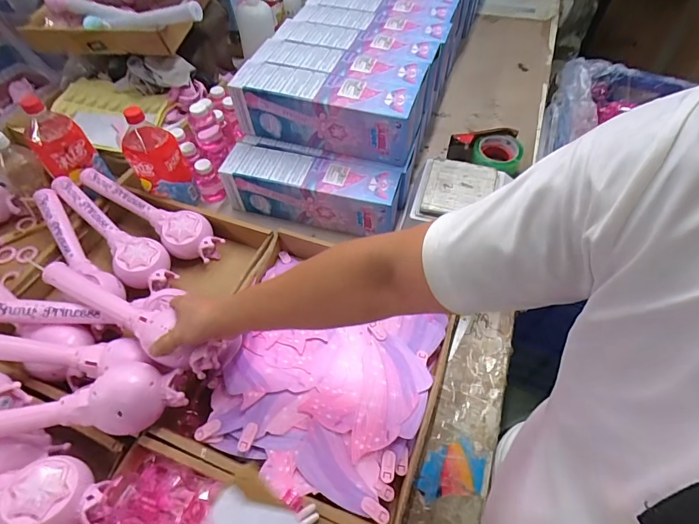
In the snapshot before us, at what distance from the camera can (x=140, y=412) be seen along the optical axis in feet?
1.592

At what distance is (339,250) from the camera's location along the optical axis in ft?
1.227

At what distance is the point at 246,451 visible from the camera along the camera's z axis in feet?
1.667

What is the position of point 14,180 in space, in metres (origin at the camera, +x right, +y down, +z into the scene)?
(-0.627, -0.153, 0.730)

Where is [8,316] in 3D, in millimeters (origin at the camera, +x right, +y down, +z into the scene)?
(-494, 79, 565)

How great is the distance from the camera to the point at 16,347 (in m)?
0.531

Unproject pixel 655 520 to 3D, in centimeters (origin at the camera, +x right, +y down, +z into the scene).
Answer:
(12.6, 10.6, 16.1)

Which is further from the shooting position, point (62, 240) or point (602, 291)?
point (62, 240)

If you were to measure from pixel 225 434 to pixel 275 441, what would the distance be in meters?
0.070

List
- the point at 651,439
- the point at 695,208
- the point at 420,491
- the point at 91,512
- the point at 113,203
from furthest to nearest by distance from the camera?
1. the point at 113,203
2. the point at 420,491
3. the point at 91,512
4. the point at 651,439
5. the point at 695,208

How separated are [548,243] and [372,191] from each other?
1.635 ft

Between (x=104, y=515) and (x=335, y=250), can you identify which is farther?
(x=104, y=515)

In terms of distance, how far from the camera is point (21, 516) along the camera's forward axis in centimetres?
41.2

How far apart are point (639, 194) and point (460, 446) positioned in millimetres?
467

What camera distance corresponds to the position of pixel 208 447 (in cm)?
52.1

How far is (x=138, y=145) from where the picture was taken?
2.293 feet

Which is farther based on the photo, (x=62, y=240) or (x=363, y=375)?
(x=62, y=240)

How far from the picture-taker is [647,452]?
0.200 metres

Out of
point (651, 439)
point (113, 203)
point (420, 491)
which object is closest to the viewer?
point (651, 439)

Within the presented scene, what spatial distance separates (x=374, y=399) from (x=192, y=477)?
25.1cm

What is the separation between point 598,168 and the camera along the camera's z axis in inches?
8.04

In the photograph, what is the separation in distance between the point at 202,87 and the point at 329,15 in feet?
1.160

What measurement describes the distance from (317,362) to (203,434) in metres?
0.178
